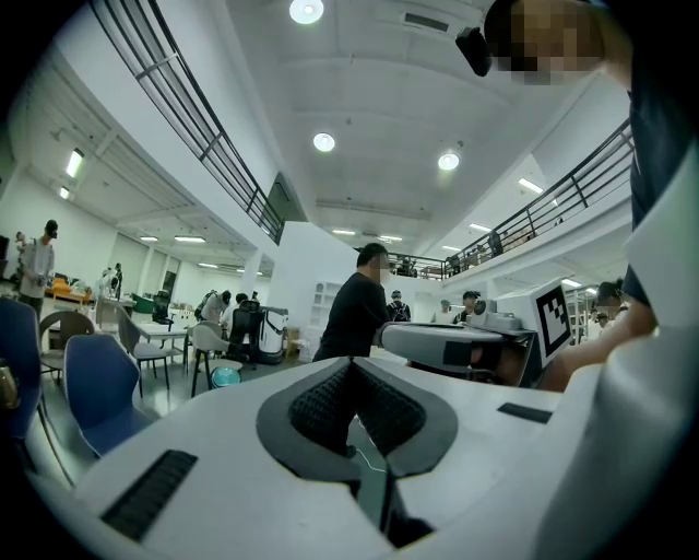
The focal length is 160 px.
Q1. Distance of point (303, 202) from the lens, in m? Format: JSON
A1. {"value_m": 6.51}

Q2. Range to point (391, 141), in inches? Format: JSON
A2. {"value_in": 163}

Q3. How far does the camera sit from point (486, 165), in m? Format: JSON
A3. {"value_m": 3.85}

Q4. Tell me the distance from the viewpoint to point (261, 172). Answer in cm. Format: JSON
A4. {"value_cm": 387}

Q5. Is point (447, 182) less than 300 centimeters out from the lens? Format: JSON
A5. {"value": false}

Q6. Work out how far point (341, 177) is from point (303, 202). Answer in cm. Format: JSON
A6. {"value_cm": 191}

